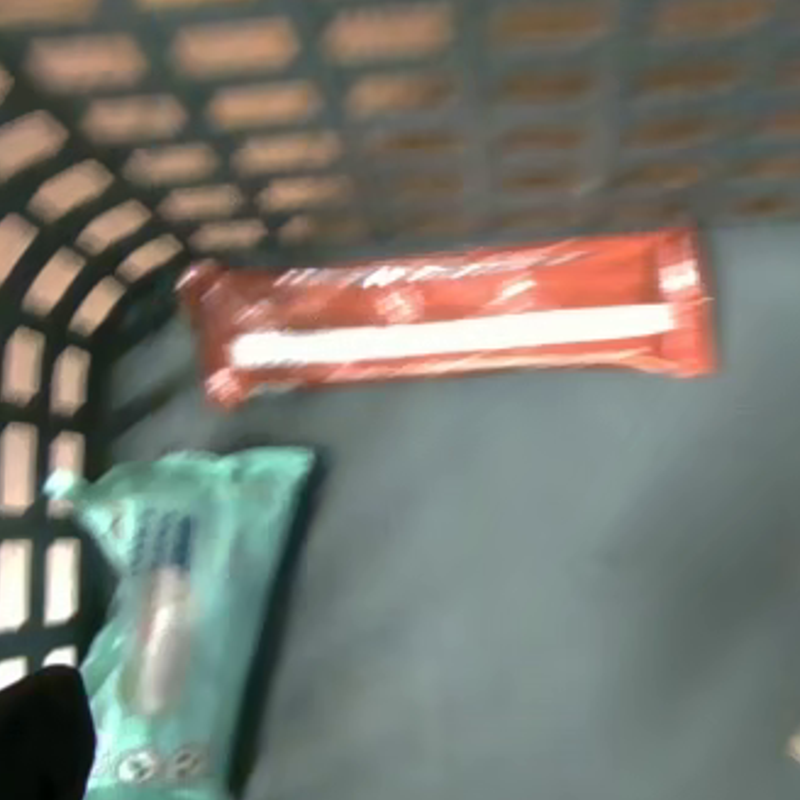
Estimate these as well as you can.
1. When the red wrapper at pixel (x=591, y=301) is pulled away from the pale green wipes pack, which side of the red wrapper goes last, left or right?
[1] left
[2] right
[1]
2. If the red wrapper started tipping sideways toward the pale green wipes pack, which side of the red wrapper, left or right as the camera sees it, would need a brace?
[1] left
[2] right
[1]
